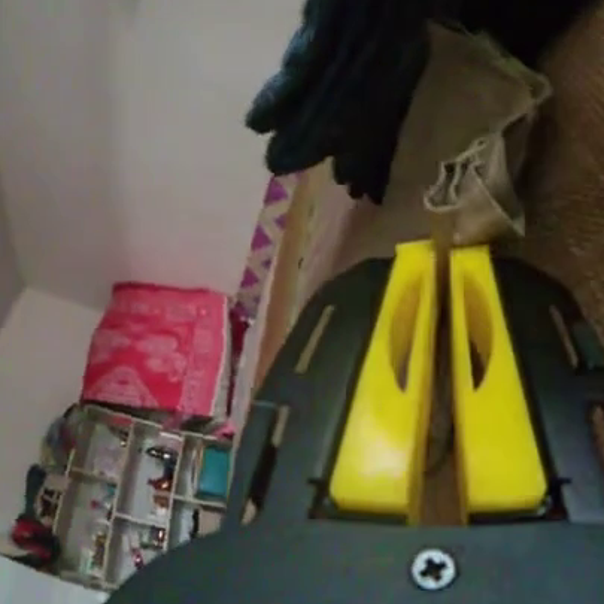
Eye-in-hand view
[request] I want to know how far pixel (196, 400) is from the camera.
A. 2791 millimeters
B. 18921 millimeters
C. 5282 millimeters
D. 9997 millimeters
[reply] A. 2791 millimeters
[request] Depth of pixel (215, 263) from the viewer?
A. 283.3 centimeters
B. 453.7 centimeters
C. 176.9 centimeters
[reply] A. 283.3 centimeters
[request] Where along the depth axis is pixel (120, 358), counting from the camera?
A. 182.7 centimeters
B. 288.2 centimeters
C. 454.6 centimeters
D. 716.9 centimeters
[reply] B. 288.2 centimeters
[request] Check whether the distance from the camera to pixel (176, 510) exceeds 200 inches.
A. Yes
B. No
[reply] B. No
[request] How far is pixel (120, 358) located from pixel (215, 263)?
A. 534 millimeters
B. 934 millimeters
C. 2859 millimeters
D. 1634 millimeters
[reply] B. 934 millimeters
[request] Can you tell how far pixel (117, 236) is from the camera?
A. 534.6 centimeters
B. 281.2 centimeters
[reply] B. 281.2 centimeters
